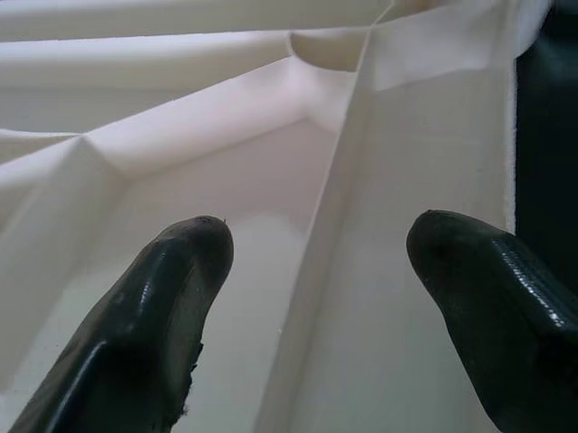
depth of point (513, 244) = 69 mm.
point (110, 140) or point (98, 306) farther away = Point (110, 140).
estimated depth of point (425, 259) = 93 mm.
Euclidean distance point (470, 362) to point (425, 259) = 27 mm.
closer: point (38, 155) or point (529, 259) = Point (529, 259).
